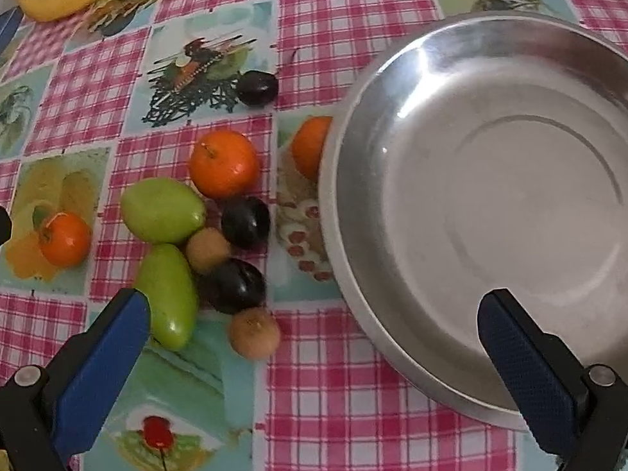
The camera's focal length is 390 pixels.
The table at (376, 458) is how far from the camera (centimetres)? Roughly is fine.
I'd estimate 15 centimetres.
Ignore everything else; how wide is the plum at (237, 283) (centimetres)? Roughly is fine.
3 centimetres
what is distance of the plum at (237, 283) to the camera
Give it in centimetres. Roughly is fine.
The depth is 18 centimetres.
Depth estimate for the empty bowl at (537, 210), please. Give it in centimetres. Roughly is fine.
Approximately 19 centimetres.
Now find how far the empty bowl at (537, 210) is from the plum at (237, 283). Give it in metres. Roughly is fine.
About 0.17 metres apart.
